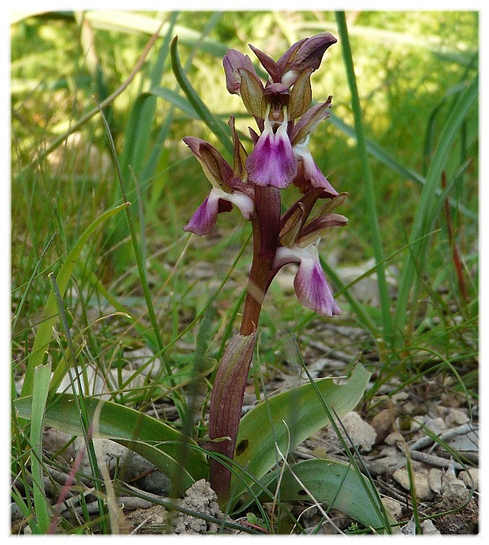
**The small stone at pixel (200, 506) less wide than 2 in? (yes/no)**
yes

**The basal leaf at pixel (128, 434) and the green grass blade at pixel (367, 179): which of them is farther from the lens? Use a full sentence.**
Comparing the basal leaf at pixel (128, 434) with the green grass blade at pixel (367, 179), the object at greater depth is the green grass blade.

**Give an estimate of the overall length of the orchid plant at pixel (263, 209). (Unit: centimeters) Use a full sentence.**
The physical length of the orchid plant at pixel (263, 209) comes to roughly 15.8 cm.

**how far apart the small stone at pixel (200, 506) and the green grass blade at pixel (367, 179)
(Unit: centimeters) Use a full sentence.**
distance from the small stone at pixel (200, 506) to the green grass blade at pixel (367, 179) is roughly 20.3 cm

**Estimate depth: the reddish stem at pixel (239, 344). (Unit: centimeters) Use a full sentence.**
Measured from the camera, the reddish stem at pixel (239, 344) is 32.3 cm away.

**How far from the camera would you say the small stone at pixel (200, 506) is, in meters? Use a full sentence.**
The range from the camera to the small stone at pixel (200, 506) is 0.324 m.

